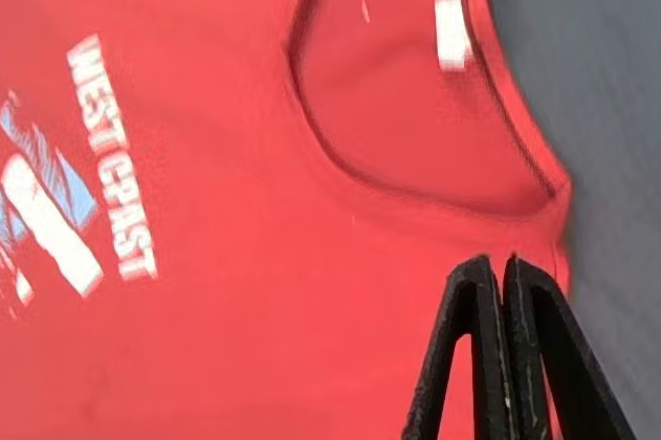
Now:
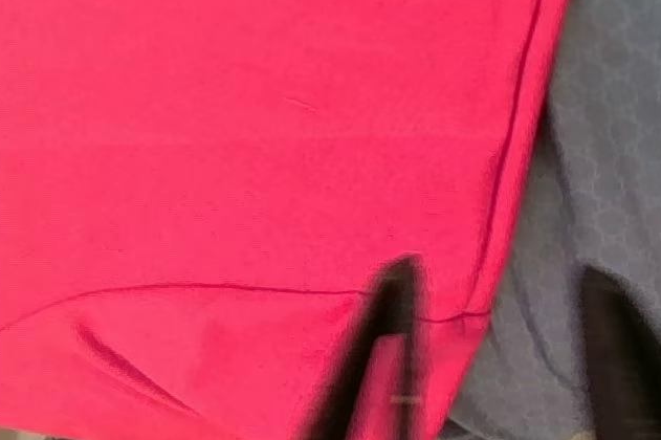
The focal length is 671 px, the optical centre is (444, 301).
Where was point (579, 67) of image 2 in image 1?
[581, 322]
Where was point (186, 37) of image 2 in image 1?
[369, 333]
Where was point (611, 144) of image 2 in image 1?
[606, 358]
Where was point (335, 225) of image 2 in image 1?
[463, 422]
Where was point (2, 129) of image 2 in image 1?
[267, 391]
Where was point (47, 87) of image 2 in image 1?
[292, 366]
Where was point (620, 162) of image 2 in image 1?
[613, 367]
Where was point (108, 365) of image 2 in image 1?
out of view
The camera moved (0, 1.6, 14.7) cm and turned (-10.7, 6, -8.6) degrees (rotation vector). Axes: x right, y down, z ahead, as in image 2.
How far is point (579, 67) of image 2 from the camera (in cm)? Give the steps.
Same point in image 1: (581, 322)
Lens distortion: small
Corrected for the turn = (581, 322) rotated by (10.7, -6, 8.6) degrees = (515, 212)
Shift in y = 212 − 67 = 145 px
Pixels from centre = 212 − 301 = -89 px
Depth = (focal length × move down − pixels from centre × move ahead) / shift = (671 × 1.6 − (-89) × 14.7) / 145 = (1073.6 − (-1308.3)) / 145 = 2381.9 / 145 = 16.4 cm
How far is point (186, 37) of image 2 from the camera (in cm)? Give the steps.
Same point in image 1: (369, 333)
Lens distortion: small
Corrected for the turn = (369, 333) rotated by (10.7, -6, 8.6) degrees = (301, 189)
Shift in y = 189 − 37 = 152 px
Pixels from centre = 189 − 301 = -112 px
Depth = (focal length × move down − pixels from centre × move ahead) / shift = (671 × 1.6 − (-112) × 14.7) / 152 = (1073.6 − (-1646.4)) / 152 = 2720 / 152 = 17.9 cm
